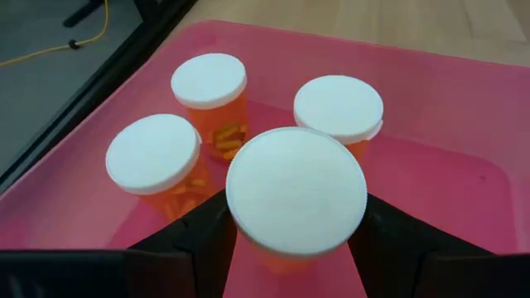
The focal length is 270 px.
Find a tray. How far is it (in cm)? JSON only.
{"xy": [448, 162], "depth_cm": 18.9}
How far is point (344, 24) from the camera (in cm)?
30.2
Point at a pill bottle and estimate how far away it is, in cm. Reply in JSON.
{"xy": [155, 162], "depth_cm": 13.1}
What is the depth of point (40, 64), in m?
1.672
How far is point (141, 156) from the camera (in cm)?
13.3
